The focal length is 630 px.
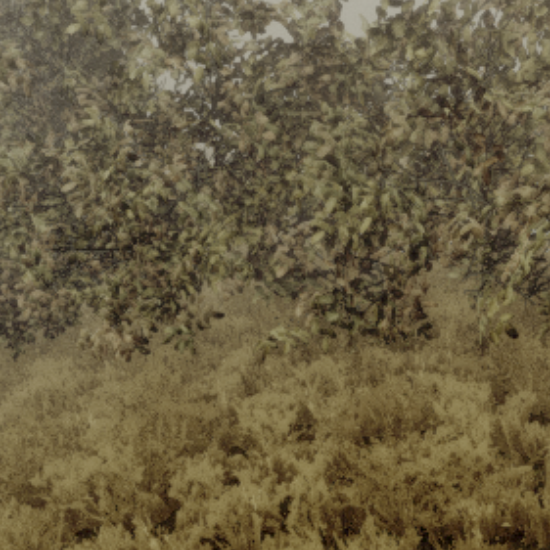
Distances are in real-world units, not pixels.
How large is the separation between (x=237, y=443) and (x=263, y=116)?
2.97 meters

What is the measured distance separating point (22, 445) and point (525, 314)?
5307 millimetres

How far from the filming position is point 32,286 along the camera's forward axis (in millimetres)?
7185

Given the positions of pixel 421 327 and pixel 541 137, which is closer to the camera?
pixel 541 137

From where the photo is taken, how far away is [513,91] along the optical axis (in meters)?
5.43

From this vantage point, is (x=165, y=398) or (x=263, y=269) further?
(x=263, y=269)

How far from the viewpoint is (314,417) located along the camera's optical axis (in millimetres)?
5367

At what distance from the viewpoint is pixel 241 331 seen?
8.06 metres

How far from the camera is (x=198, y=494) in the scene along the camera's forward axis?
4.82 metres

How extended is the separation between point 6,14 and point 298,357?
486cm

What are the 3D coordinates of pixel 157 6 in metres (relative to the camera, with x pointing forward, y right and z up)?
(5.70, -0.97, 2.21)

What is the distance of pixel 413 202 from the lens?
18.6 ft

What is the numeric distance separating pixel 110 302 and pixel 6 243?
72.8 inches

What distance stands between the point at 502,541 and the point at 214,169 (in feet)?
14.7

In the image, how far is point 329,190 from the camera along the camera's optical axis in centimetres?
592

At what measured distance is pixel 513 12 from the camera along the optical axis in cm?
558

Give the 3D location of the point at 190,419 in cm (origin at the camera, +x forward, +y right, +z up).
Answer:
(598, -80, -143)

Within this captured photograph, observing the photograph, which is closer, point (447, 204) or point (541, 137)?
point (541, 137)

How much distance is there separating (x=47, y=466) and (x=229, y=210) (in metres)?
3.12

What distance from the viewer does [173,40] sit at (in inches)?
241

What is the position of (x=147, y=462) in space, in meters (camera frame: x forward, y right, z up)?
(5.17, -1.06, -1.60)

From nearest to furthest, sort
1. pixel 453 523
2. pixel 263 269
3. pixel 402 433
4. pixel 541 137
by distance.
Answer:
pixel 453 523
pixel 402 433
pixel 541 137
pixel 263 269

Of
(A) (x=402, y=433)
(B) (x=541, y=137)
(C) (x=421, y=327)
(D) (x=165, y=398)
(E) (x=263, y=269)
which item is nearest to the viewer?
(A) (x=402, y=433)
